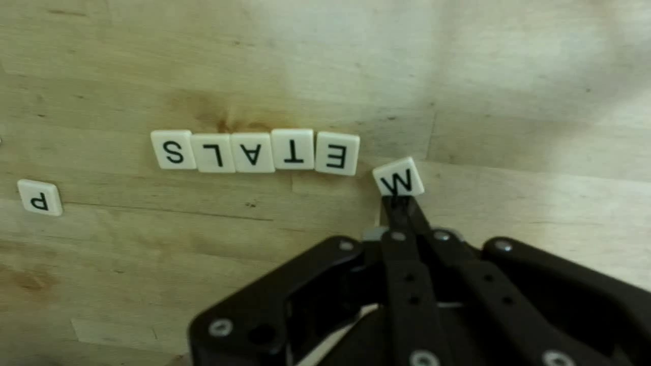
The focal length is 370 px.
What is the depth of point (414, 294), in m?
0.091
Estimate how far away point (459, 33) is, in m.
0.140
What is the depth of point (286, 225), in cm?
19.4
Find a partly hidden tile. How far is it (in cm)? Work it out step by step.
Location: (396, 177)
Edges: (378, 187), (418, 173)
Size in the image = sqrt((418 - 378)^2 + (187 - 173)^2) = 42 px
Actual size: about 1.9 cm
Depth = focal length * actual size / size in the image = 370 * 1.9 / 42 = 16.7 cm
